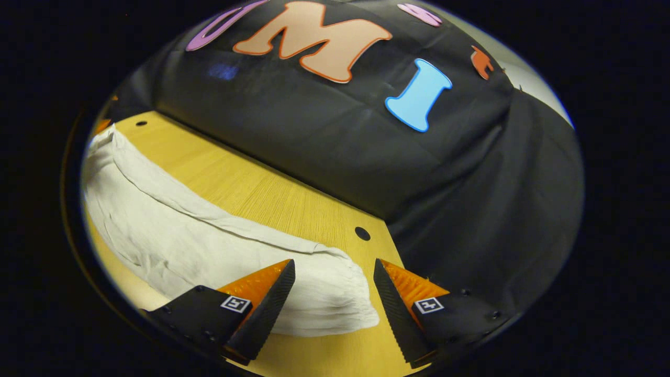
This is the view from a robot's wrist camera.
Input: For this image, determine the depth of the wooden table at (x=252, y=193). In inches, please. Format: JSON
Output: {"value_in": 13.9}
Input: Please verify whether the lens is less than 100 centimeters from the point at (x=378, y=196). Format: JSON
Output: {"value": true}
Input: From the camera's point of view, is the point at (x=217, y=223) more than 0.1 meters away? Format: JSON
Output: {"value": true}
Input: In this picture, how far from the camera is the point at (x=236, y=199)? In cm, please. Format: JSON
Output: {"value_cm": 30.9}
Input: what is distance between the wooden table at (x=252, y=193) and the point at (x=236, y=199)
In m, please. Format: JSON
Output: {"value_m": 0.048}
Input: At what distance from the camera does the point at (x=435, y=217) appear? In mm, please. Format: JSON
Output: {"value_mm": 643}
